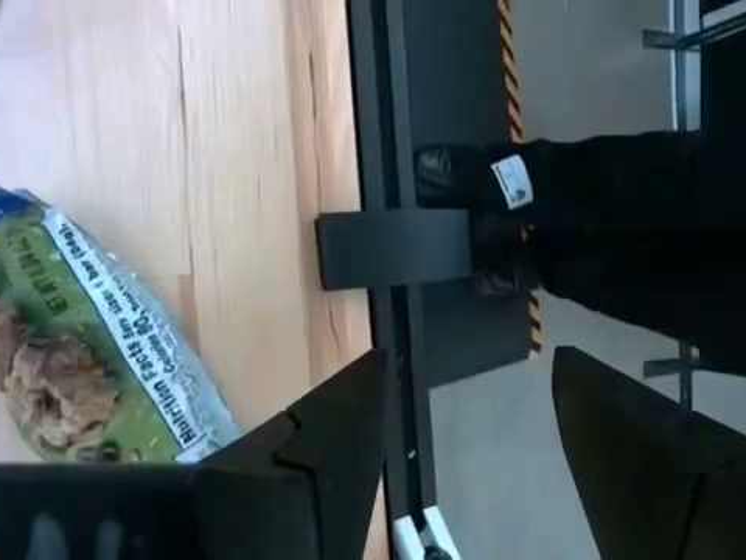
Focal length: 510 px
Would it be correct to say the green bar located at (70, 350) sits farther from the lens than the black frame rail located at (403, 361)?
No
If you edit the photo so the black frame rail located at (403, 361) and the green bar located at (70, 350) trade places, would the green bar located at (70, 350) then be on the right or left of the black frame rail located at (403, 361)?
Right
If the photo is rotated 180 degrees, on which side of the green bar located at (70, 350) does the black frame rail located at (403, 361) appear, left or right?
Left
